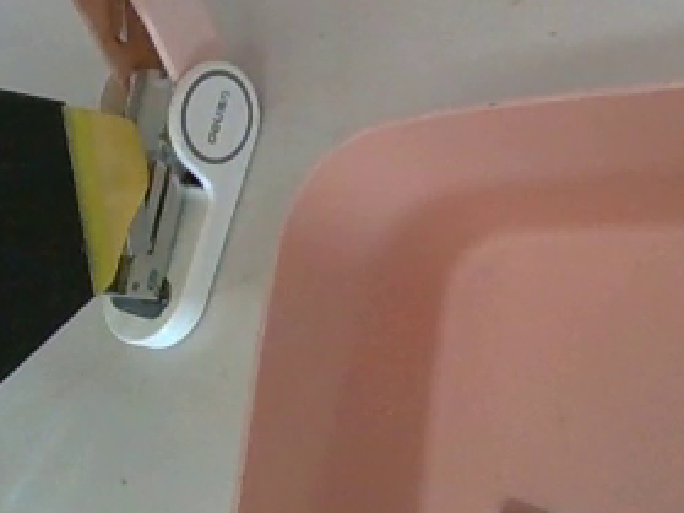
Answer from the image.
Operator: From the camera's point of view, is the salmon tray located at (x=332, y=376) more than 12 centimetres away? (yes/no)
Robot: Yes.
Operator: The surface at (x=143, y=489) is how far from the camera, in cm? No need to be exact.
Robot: 22 centimetres.
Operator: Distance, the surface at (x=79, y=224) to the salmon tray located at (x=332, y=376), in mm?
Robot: 52 millimetres.
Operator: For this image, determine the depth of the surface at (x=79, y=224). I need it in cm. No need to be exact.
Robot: 18 centimetres.
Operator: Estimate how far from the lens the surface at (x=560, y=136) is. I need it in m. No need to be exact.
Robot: 0.14 metres.
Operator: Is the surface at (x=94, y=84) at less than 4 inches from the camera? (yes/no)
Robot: No.
